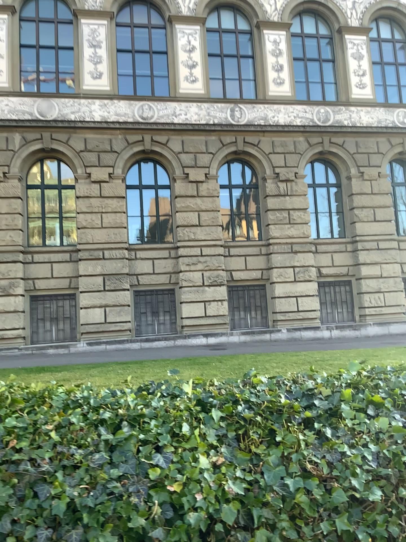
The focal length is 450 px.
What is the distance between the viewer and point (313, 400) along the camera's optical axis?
192cm

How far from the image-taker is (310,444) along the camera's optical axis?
163cm

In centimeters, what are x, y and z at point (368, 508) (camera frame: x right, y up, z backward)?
(54, -79, -146)

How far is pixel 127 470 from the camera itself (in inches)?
56.9

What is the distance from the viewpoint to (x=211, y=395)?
196 centimetres

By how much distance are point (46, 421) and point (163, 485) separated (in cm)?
51

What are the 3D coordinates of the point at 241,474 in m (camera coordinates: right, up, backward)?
(0.13, -0.69, -1.48)

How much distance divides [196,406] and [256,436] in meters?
0.30

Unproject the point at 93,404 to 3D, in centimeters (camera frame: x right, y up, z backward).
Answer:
(-44, -56, -179)

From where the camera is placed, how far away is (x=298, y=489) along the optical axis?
148 cm

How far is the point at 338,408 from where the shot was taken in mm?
1839

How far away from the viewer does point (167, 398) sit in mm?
1934

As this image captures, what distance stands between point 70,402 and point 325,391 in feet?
3.58

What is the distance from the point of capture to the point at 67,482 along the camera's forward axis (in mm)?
1406

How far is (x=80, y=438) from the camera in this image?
5.14ft
